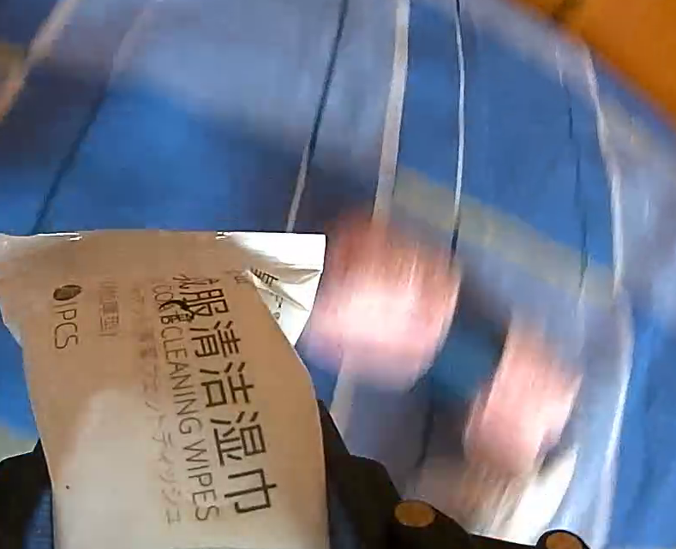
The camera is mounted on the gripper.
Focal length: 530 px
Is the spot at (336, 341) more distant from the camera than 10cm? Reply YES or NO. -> YES
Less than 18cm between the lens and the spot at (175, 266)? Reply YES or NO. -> YES
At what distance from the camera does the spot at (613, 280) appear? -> That's 30.9cm.
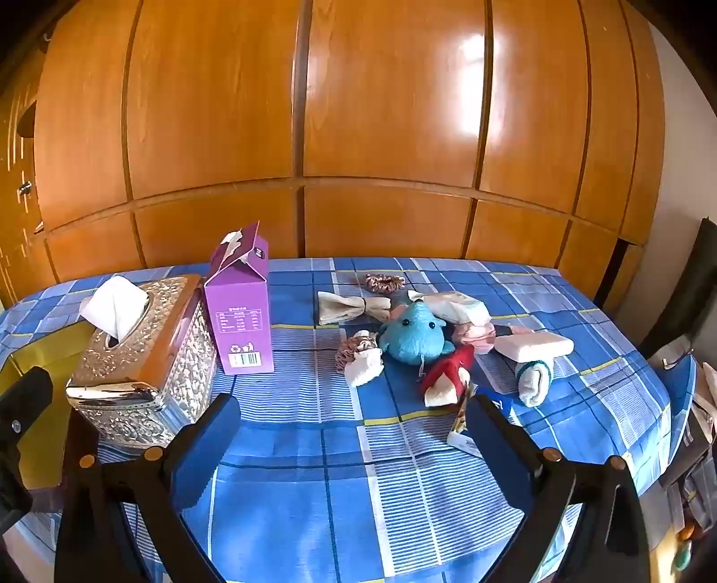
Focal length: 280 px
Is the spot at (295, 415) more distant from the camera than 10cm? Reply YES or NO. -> YES
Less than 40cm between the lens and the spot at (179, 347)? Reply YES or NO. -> YES
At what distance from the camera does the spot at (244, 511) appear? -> That's 16.3cm.
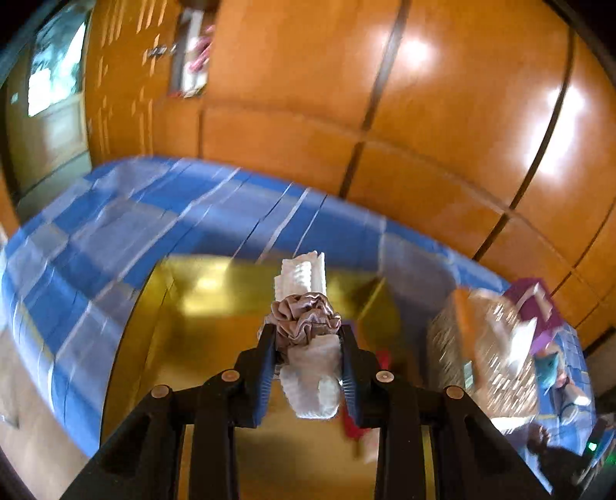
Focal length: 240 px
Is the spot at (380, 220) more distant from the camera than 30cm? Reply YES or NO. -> YES
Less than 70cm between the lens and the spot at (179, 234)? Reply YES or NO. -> YES
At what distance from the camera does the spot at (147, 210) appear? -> That's 36.0cm.
